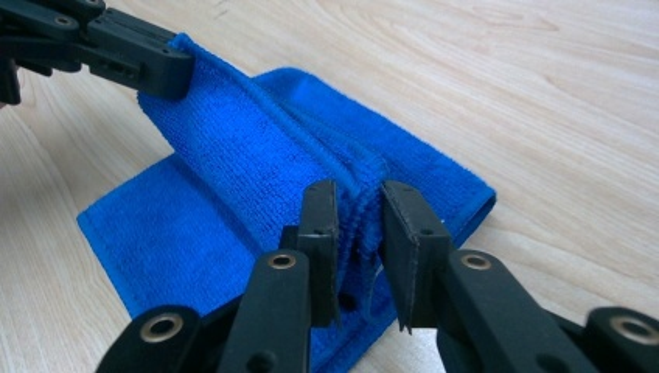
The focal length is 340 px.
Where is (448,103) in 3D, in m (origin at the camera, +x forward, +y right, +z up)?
(0.202, 0.072, 0.050)

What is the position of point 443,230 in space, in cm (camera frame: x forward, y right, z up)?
(7.4, 2.5, -1.0)

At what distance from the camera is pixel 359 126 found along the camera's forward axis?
0.17 metres

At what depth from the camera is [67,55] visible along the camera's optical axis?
0.13 meters

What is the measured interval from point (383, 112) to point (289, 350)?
0.18m

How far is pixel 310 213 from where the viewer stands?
0.08 metres

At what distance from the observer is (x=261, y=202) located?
0.390 feet

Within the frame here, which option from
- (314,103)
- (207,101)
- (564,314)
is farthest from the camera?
(314,103)

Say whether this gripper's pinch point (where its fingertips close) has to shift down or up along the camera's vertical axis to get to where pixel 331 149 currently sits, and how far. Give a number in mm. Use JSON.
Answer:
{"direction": "up", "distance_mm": 19}

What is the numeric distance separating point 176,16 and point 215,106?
0.24 meters

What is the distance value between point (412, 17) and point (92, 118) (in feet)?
0.83

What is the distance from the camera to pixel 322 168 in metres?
0.11

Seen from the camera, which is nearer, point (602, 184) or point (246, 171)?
point (246, 171)

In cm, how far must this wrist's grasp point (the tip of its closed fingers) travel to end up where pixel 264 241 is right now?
3.3

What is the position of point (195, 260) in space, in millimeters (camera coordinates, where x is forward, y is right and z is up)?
(156, -62, -34)

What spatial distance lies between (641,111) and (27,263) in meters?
0.34

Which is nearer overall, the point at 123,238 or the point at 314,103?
the point at 123,238

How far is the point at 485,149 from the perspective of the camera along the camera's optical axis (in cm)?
17.8

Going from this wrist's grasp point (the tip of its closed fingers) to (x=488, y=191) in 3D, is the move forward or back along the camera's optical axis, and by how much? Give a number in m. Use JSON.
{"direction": "forward", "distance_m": 0.026}

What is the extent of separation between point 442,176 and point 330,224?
8.5 centimetres

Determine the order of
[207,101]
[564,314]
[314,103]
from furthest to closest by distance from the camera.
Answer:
[314,103]
[207,101]
[564,314]

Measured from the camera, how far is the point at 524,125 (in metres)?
0.18

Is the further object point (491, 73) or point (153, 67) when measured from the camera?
point (491, 73)

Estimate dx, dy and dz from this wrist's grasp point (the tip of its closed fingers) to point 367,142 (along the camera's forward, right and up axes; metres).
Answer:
(0.054, 0.010, 0.028)

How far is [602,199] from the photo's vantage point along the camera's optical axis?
15.2 centimetres

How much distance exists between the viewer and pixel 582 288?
13.3 cm

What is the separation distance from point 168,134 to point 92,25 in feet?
0.17
